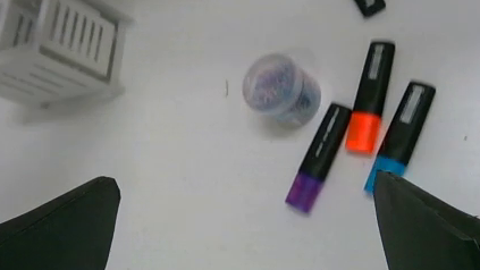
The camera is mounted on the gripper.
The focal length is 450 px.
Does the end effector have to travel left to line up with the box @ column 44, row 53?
yep

